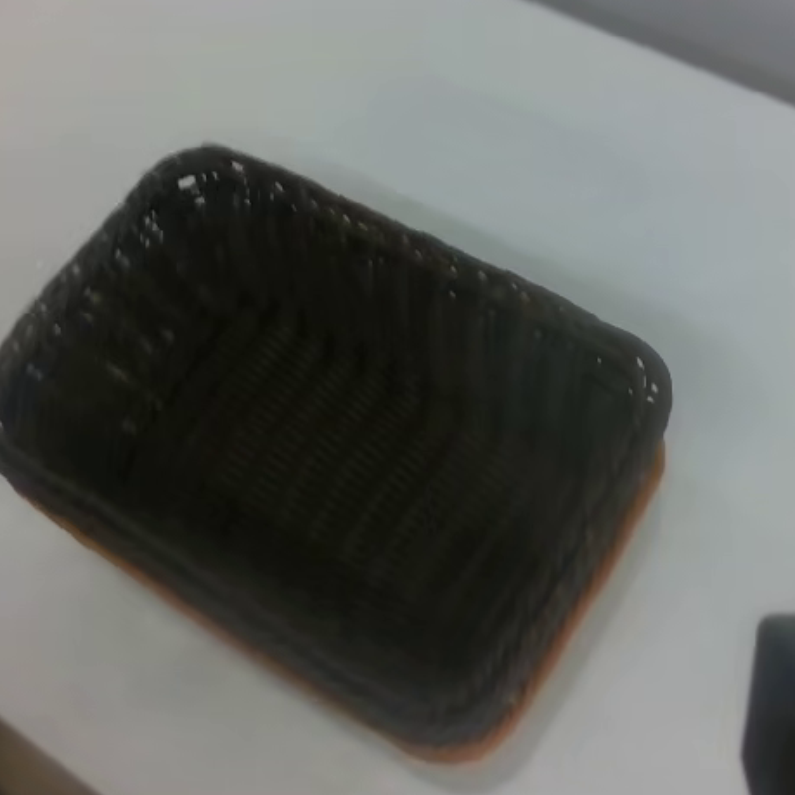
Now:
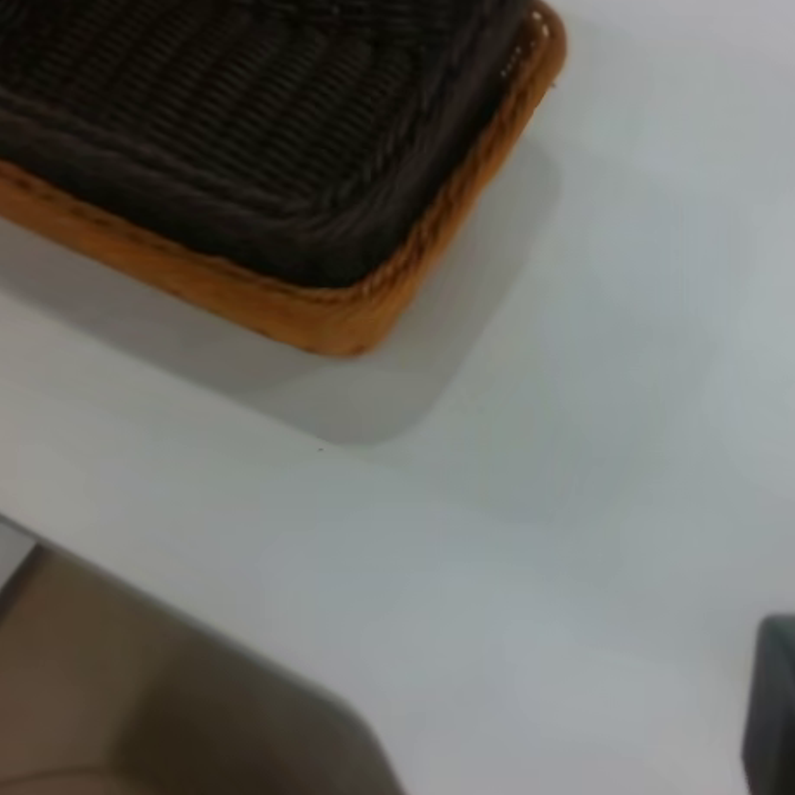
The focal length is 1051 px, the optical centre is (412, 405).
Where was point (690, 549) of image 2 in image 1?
out of view
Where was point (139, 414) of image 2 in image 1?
[287, 768]
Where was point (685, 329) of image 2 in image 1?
hidden
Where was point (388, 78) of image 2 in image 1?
[509, 443]
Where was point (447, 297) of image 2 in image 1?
[556, 668]
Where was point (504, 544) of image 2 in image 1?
out of view
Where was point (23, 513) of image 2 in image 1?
out of view
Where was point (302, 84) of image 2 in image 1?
[432, 443]
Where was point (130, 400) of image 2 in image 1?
[280, 752]
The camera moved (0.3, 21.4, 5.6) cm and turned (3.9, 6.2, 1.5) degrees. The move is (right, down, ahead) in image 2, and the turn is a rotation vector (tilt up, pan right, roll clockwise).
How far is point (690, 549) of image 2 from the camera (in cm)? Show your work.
Match in image 1: out of view, so can't triangulate
Estimated depth ≈ 40.4 cm
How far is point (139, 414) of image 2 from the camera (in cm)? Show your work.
Match in image 1: (287, 768)
Lens distortion: small
Without the rotation = (287, 768) rotated by (-3.9, -6.2, -1.5) degrees = (176, 863)
Parallax in y = 863 - 414 = 449 px
Pixels from centre = 863 - 405 = 458 px
Depth = (focal length * move down - pixels from centre * move ahead) / parallax = (1051 * 21.4 - 458 * 5.6) / 449 = (22491.4 - 2564.8) / 449 = 19926.6 / 449 = 44.4 cm
